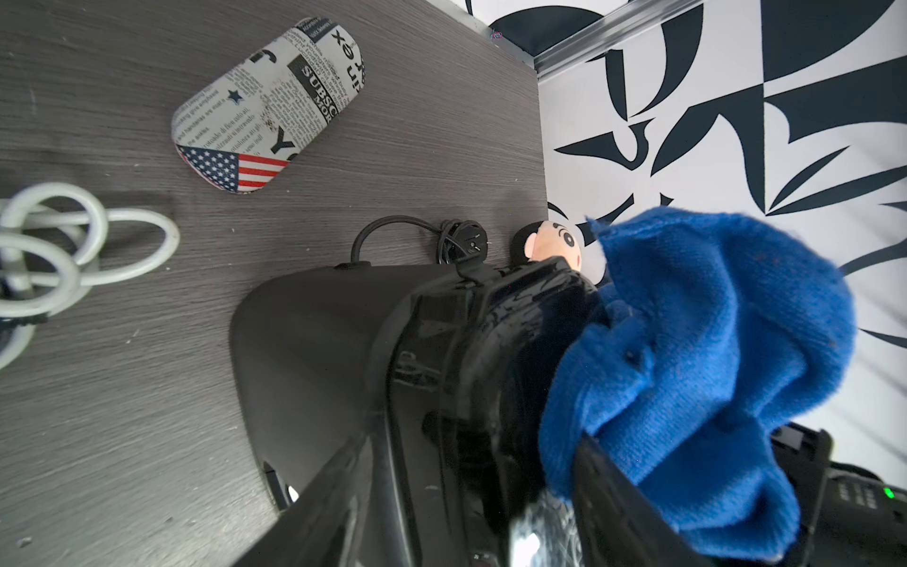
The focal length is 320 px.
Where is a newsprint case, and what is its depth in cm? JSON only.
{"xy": [275, 103], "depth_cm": 22.6}
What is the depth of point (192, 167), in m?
0.220
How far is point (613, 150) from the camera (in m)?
0.555
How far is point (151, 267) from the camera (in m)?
0.187
